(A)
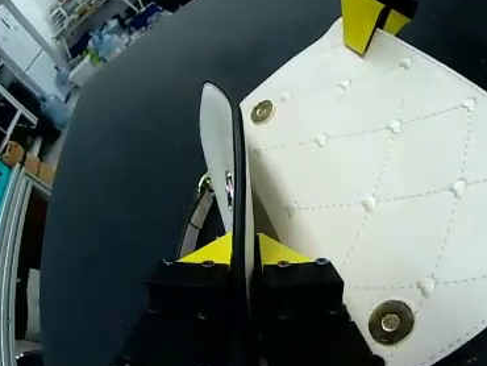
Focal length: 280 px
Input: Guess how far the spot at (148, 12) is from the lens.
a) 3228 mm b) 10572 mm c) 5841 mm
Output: a)
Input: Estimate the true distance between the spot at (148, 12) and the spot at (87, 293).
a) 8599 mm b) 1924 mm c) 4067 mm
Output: c)
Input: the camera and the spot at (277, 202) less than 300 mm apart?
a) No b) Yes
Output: b)
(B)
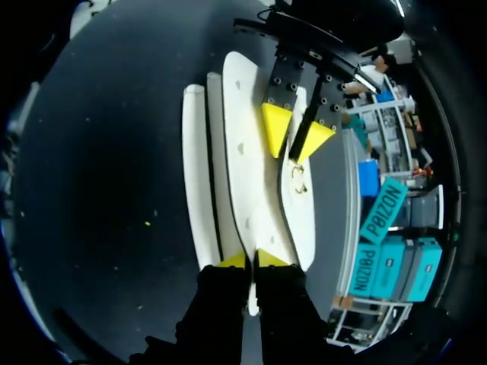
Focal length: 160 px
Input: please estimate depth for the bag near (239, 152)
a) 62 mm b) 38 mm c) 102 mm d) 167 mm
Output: c)
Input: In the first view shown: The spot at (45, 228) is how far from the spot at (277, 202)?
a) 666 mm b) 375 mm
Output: b)
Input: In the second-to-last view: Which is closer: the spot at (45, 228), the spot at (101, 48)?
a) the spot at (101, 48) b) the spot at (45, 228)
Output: b)
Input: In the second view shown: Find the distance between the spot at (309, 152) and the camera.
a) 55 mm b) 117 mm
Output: b)
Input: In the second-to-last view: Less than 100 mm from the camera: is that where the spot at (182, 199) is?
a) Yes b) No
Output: b)
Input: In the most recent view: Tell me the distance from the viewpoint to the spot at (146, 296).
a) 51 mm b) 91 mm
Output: b)
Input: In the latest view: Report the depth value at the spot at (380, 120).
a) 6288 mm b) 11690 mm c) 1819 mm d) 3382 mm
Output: c)
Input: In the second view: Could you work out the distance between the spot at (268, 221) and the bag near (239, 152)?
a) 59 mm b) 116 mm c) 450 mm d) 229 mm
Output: a)
